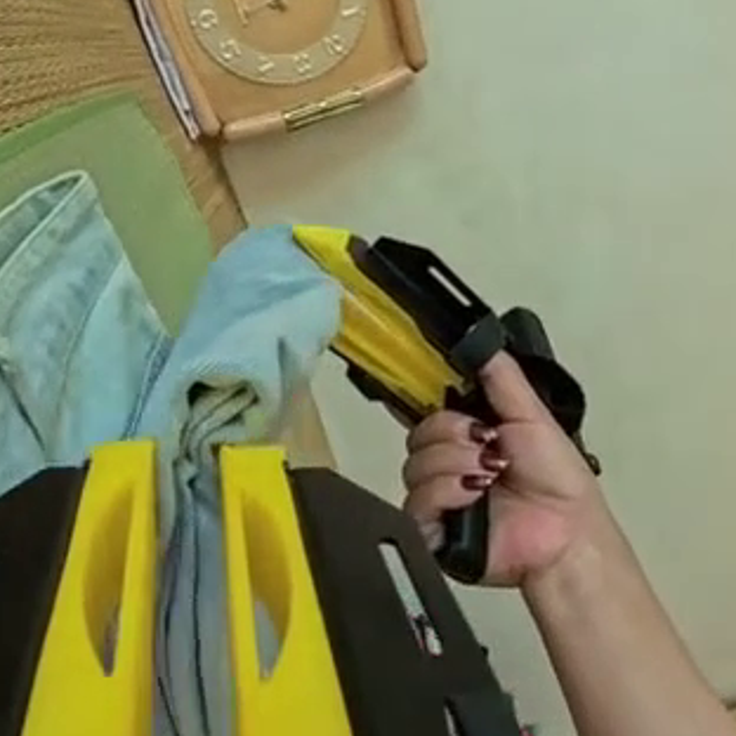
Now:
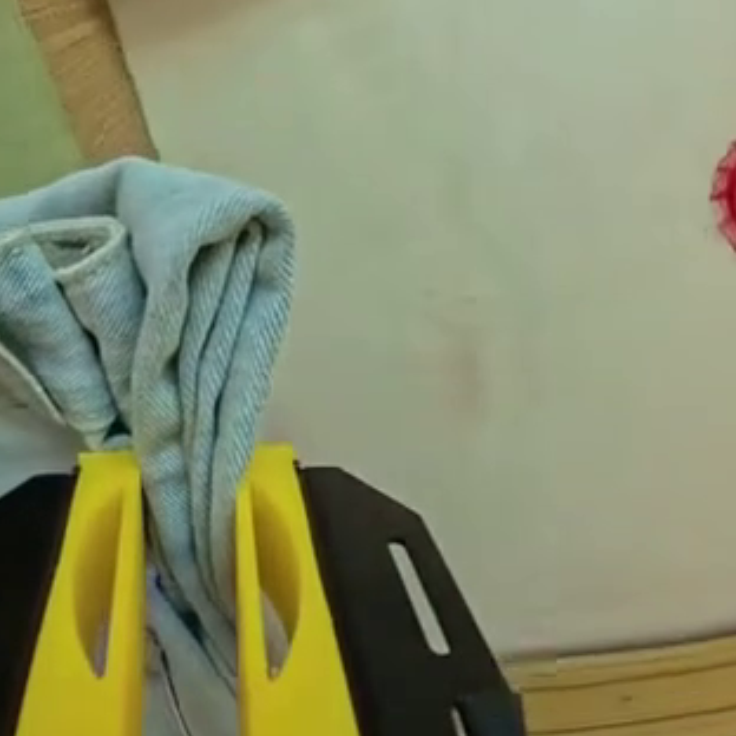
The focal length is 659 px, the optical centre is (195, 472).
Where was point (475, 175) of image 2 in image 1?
[561, 291]
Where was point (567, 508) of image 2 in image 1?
[663, 575]
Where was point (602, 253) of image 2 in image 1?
[673, 342]
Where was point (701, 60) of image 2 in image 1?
out of view
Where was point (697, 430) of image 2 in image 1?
out of view
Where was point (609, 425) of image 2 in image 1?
[693, 493]
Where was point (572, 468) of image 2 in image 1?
[664, 537]
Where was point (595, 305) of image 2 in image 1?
[671, 389]
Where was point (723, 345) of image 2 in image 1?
out of view
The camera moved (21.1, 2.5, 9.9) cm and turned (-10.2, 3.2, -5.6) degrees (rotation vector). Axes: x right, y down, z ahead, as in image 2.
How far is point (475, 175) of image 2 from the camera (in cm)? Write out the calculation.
In image 1: (561, 291)
Lens distortion: too large to triangulate
Depth ≈ 101.7 cm
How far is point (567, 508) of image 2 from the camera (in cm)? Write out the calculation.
In image 1: (663, 575)
Lens distortion: too large to triangulate
Depth ≈ 144.7 cm
